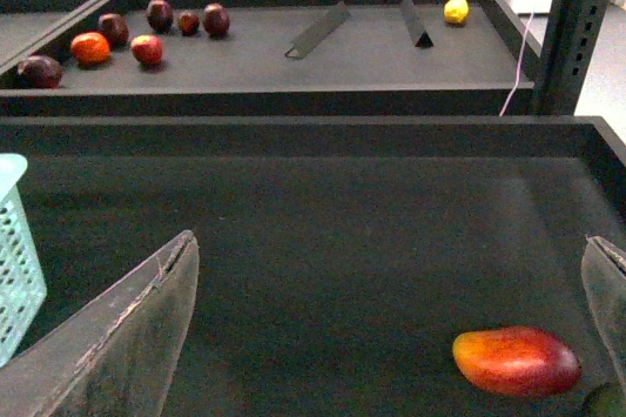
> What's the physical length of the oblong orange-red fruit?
12.1 centimetres
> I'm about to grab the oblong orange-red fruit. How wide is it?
6.9 centimetres
